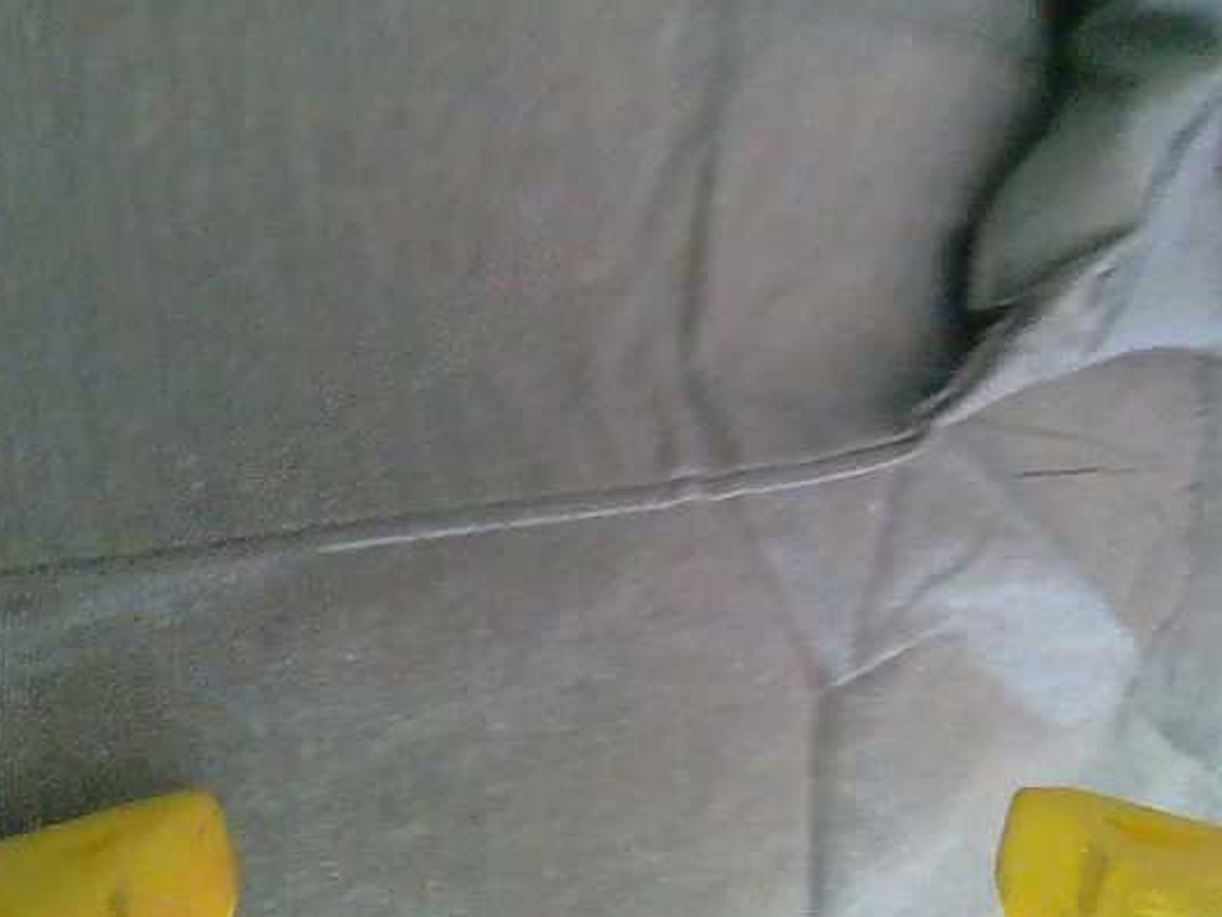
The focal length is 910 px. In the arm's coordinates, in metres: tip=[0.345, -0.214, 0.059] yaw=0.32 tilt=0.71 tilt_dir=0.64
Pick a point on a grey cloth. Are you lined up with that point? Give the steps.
Grey cloth: pixel (440, 420)
Spot straight below the gripper: (474, 736)
Gap right in the picture ≈ -0.002 m
Gap up in the picture ≈ 0.041 m
Picture right, in the arm's axes = (cos(yaw), sin(yaw)) = (cos(0.32), sin(0.32)) = (0.949, 0.315)
Picture up, in the arm's axes = (-sin(yaw), cos(yaw)) = (-0.315, 0.949)
Move = gap right * picture right + gap up * picture up = -0.002 * (0.949, 0.315) + 0.041 * (-0.315, 0.949) = (-0.015, 0.038) m
Target = tip + move = (0.345, -0.214) + (-0.015, 0.038) = (0.330, -0.176) m
Length of the move = sqrt((-0.015)^2 + 0.038^2) = 0.041 m
Lined up (within 0.02 m)? 0.041 >= 0.02, so no
